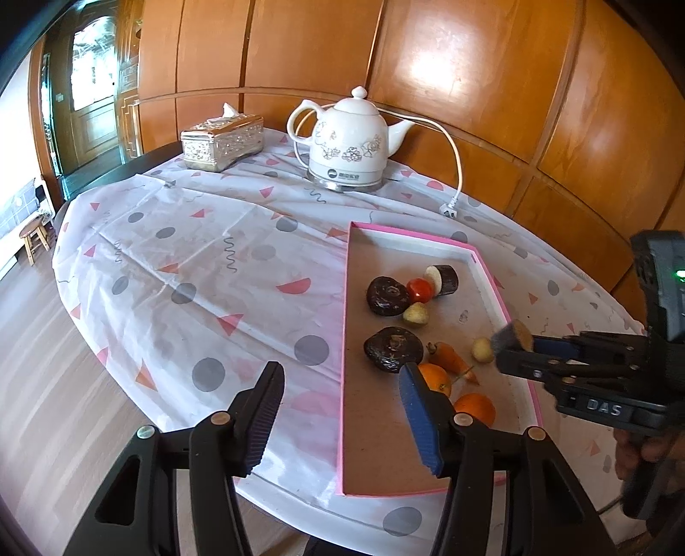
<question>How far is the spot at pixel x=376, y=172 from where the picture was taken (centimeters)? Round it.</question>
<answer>45 centimeters.</answer>
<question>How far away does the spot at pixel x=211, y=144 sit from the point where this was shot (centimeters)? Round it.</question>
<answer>42 centimeters.</answer>
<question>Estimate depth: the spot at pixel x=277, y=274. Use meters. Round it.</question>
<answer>0.29 meters.</answer>
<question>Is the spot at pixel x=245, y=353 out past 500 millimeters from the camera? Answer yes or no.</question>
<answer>No.</answer>
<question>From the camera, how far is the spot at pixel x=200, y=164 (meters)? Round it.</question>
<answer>0.46 meters.</answer>
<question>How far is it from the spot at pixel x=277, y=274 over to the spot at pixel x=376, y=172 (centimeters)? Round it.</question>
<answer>30 centimeters.</answer>
